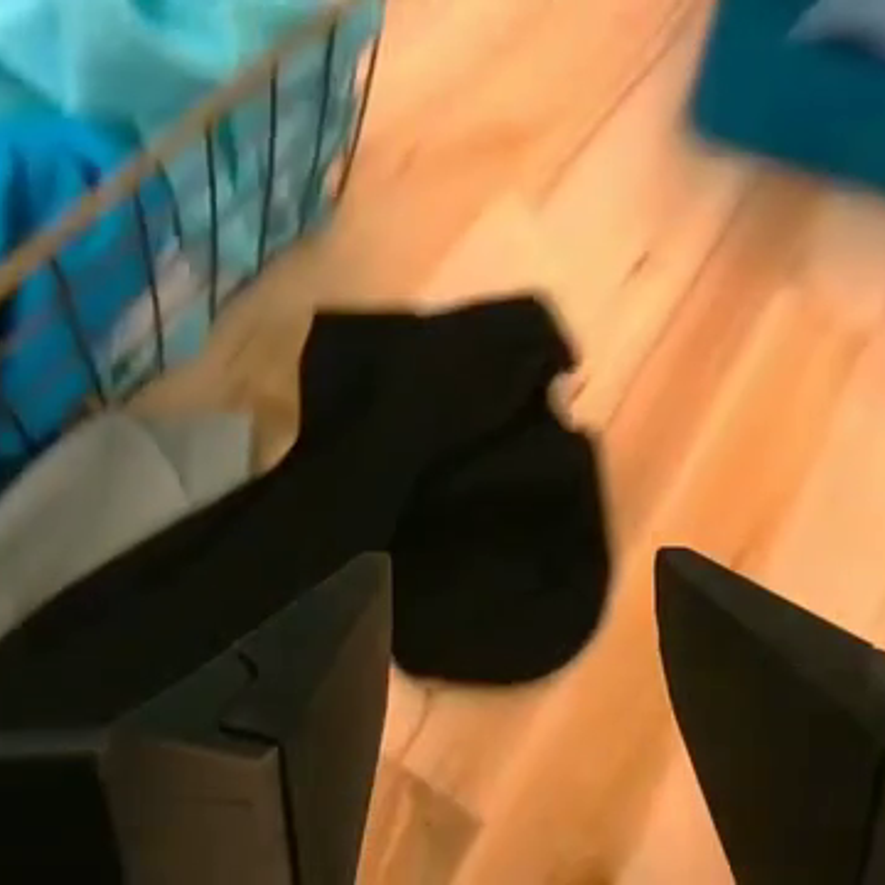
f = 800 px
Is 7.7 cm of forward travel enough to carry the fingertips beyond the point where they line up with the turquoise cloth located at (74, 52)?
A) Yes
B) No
B
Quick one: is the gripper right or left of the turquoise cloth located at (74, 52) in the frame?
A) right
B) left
A
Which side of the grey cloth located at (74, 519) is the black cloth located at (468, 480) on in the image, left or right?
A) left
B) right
B
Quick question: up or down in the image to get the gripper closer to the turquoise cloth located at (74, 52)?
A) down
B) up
B
